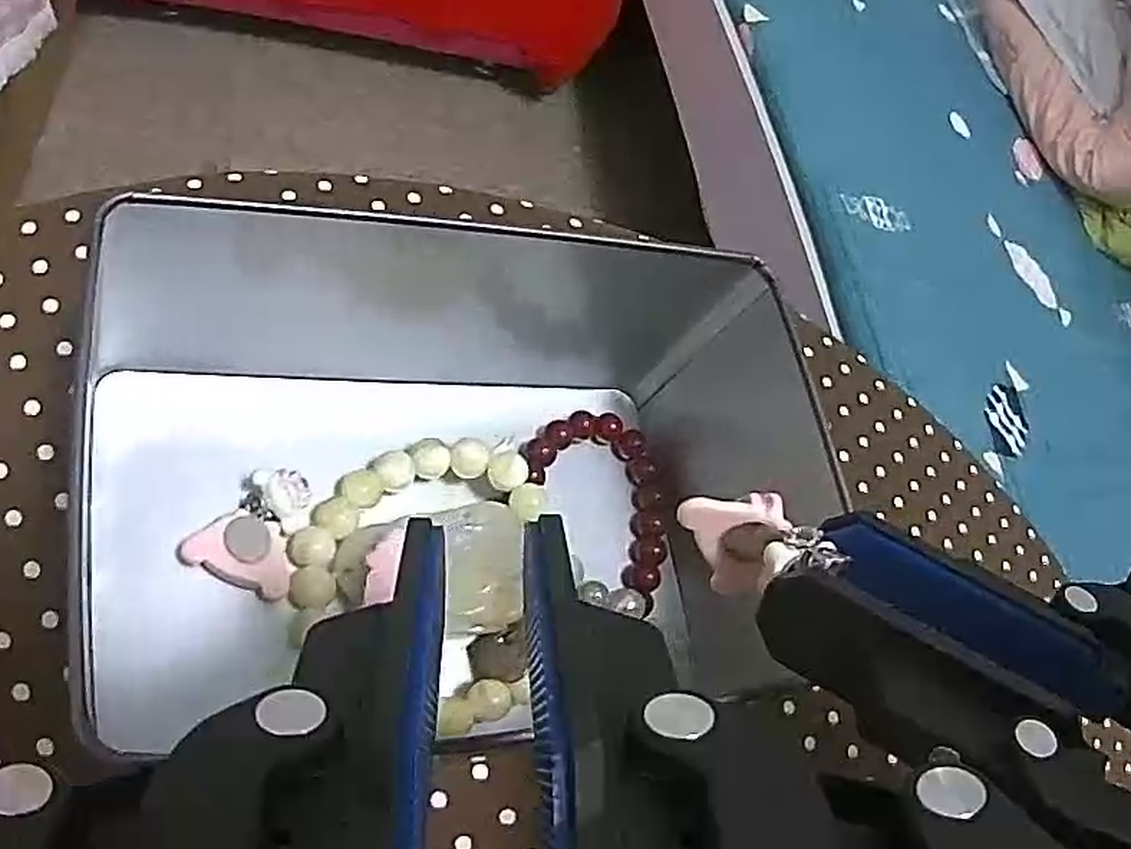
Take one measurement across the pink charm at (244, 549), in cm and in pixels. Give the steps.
True size ≈ 2.2 cm
Endpoints: (199, 529), (292, 571)
Apparent size = √((292 - 199)² + (571 - 529)²) = 102 px
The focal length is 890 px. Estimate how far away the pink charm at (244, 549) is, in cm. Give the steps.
Distance = focal length · true size / apparent size = 890 · 2.2 / 102 = 19.2 cm
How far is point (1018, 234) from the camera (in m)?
0.999
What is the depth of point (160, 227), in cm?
14.9
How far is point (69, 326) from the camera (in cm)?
19.8
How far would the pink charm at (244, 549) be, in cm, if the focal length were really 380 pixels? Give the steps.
Distance = focal length · true size / apparent size = 380 · 2.2 / 102 = 8.2 cm
